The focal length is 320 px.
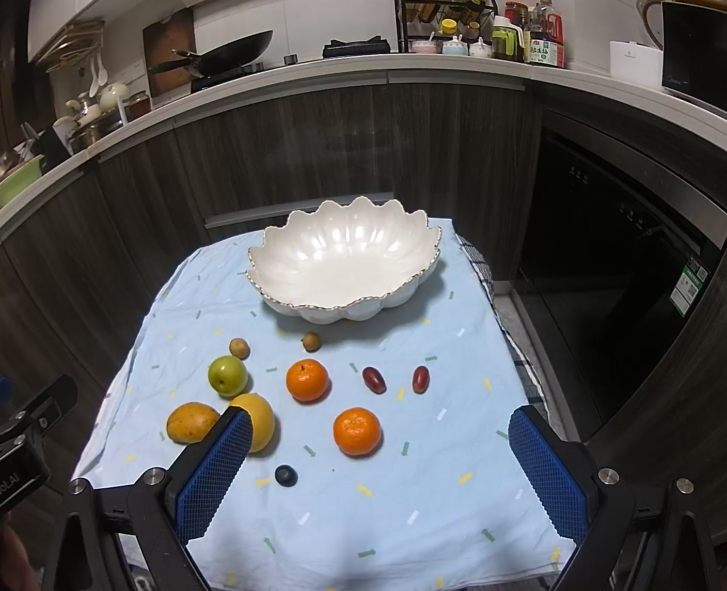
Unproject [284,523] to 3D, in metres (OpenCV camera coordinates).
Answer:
(-0.074, 0.202, 0.227)

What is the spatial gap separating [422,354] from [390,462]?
0.136 metres

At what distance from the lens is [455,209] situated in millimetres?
877

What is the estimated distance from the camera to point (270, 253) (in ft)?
1.620

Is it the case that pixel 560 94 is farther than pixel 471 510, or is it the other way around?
pixel 560 94

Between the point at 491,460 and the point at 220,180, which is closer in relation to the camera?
the point at 491,460

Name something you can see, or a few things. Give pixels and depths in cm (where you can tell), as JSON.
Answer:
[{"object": "round yellow citrus", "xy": [257, 419]}, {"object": "pale blue confetti-print cloth", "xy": [375, 517], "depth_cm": 22.7}]

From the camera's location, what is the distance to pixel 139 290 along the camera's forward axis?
1013 millimetres

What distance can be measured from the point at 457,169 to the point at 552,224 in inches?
11.60

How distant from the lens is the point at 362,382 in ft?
1.139

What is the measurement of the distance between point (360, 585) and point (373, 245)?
0.484m

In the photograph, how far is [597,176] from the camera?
48.1 cm

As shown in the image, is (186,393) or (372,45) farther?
(372,45)

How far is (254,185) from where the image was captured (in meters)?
0.827

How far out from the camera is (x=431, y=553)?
193 mm

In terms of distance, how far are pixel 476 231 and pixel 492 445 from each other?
0.773 m

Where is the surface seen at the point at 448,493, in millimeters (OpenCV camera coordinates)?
(74, 174, 235)

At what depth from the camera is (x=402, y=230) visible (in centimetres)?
51.4
